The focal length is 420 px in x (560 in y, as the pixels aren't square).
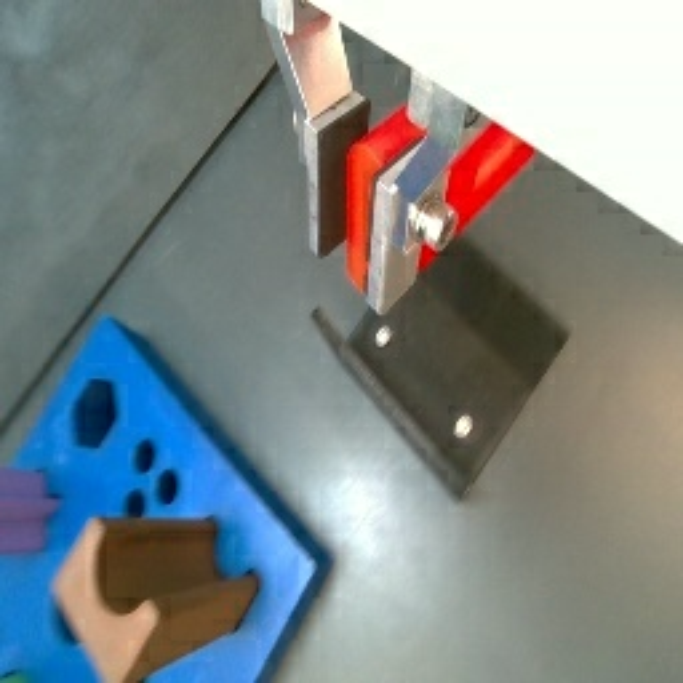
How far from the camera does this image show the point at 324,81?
4.63 inches

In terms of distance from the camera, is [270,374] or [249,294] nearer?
[270,374]

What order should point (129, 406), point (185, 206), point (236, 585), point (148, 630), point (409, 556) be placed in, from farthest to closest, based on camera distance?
point (185, 206) → point (129, 406) → point (409, 556) → point (236, 585) → point (148, 630)

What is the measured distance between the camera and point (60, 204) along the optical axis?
14.56 inches

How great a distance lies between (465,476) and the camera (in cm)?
28.2

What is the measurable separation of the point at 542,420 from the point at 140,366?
0.293m

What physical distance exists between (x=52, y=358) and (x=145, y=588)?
280mm

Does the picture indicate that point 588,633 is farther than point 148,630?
Yes

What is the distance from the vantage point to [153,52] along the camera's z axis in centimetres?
36.9

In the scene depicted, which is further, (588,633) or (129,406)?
(129,406)

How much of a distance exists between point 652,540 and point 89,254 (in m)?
0.470

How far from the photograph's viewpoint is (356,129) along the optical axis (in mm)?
133

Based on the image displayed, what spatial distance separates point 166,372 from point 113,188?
0.147 meters

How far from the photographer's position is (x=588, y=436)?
27.6 cm

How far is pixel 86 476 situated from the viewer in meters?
0.305

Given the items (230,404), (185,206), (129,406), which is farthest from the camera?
(185,206)

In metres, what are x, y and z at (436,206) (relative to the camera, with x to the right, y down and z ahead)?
(0.026, -0.026, 0.105)

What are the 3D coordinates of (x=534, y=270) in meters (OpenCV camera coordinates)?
(0.150, -0.041, 0.309)

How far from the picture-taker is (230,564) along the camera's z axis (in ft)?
0.868

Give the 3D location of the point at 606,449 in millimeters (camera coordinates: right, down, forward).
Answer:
(179, 52, 271)

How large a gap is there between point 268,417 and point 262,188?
0.531 feet

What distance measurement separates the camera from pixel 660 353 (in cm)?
27.6

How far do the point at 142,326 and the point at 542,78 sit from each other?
1.255 ft
